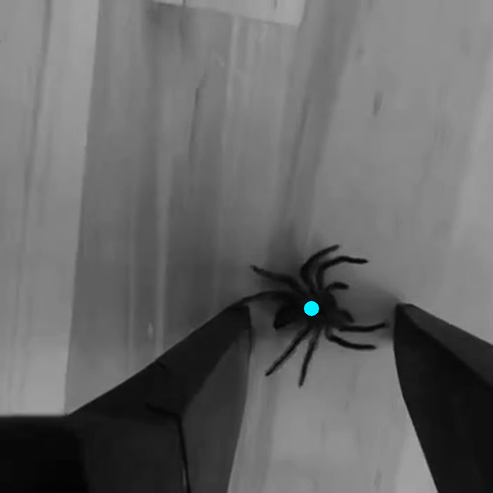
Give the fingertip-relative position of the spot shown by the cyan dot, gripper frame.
4 millimeters to the left, 4 millimeters up, 1 millimeter back.
